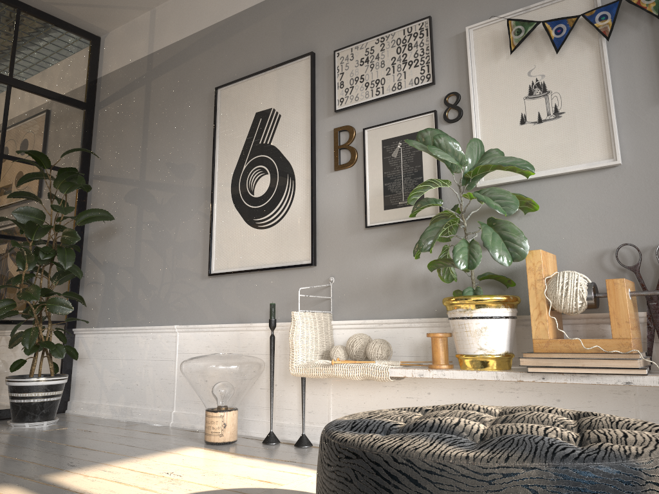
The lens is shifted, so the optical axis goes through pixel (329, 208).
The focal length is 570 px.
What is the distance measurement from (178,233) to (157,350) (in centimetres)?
76

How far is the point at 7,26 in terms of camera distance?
4.18 m

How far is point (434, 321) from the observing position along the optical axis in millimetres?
2550

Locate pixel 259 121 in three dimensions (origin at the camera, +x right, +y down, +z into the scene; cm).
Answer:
(-43, -52, 345)

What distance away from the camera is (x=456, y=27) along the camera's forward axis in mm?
2773

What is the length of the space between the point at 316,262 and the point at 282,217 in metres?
0.35

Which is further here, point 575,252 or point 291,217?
point 291,217

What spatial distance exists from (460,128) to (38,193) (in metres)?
3.16

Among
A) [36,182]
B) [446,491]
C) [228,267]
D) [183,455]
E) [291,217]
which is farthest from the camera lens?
[36,182]

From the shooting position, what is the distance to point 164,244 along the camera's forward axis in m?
3.82

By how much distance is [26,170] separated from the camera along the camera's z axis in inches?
163

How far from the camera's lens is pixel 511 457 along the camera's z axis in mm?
873

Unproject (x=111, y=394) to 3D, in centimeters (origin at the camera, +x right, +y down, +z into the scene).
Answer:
(-149, 127, 388)

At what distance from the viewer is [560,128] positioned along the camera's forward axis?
7.78 feet

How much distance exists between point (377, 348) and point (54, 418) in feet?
7.63

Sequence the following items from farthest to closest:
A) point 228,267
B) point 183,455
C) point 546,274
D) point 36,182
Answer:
1. point 36,182
2. point 228,267
3. point 183,455
4. point 546,274

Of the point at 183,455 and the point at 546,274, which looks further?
the point at 183,455

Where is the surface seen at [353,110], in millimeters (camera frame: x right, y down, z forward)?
(130, -526, 3061)

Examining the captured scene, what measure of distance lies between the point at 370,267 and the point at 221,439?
1.12m

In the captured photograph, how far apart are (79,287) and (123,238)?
1.99 ft

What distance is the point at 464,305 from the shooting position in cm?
216

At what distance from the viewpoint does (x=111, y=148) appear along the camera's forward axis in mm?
4410

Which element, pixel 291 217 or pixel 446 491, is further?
pixel 291 217
